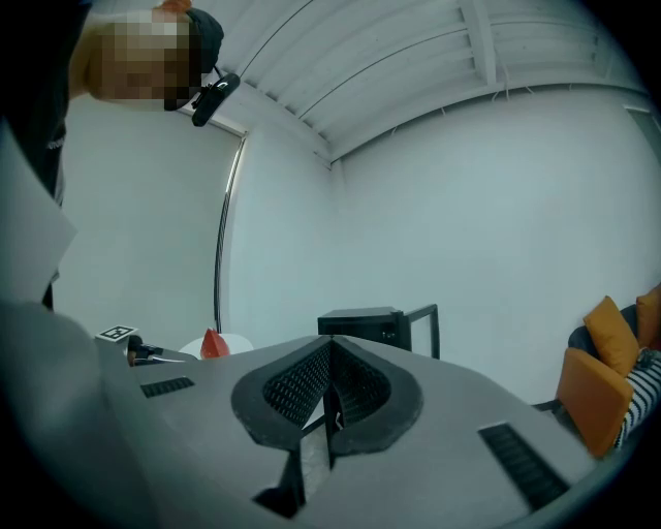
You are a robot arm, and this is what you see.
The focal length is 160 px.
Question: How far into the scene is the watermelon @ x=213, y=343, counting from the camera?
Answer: 0.192 meters

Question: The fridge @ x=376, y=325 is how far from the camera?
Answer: 0.654 meters

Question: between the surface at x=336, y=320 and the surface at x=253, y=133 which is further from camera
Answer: the surface at x=253, y=133

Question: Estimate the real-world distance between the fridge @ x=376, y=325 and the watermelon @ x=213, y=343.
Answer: 0.622 meters

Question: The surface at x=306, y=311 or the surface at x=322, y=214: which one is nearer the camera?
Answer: the surface at x=306, y=311

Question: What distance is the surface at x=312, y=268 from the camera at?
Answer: 1.253 meters

